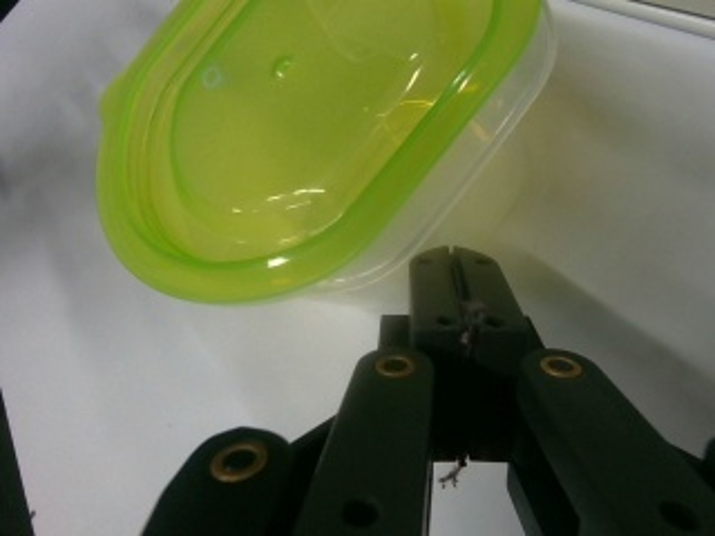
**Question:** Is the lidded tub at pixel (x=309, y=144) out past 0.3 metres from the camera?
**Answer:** No.

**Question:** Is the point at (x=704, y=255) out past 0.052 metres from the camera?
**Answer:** Yes.

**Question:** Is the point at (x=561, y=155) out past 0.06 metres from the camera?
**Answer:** Yes.

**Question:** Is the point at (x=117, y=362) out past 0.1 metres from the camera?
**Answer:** Yes.

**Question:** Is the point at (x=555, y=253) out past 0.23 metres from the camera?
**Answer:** No.

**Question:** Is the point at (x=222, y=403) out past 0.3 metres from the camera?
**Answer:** No.

